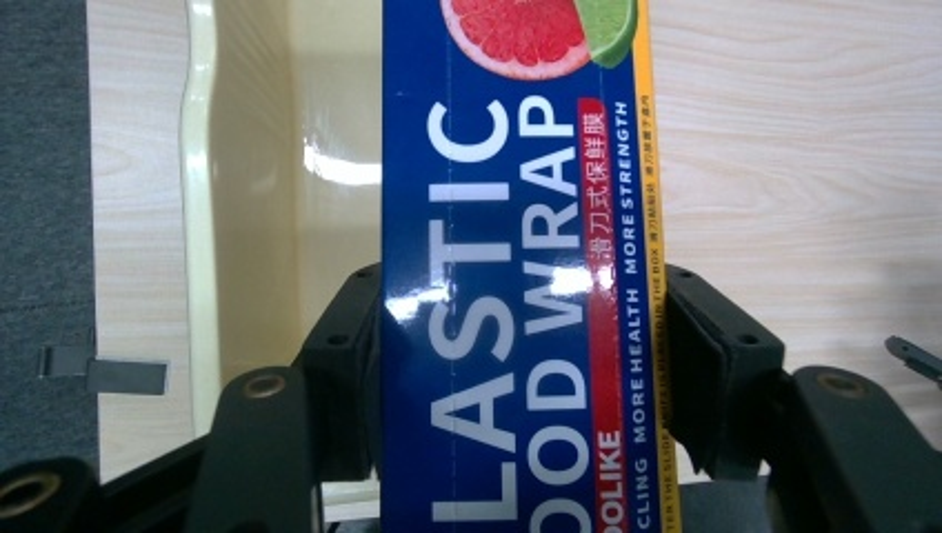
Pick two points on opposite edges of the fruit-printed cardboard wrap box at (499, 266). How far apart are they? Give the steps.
Actual size ≈ 5.0 cm
Edge pixels: (385, 266), (663, 266)
Apparent size = 663 − 385 = 278 px
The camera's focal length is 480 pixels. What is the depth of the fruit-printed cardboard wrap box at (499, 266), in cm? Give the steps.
Depth = focal length × actual size / apparent size = 480 × 5.0 / 278 = 8.6 cm
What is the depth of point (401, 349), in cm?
8.3
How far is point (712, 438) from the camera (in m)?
0.076
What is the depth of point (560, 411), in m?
0.082
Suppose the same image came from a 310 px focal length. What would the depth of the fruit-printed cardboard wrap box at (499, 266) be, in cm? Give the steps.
Depth = focal length × actual size / apparent size = 310 × 5.0 / 278 = 5.6 cm
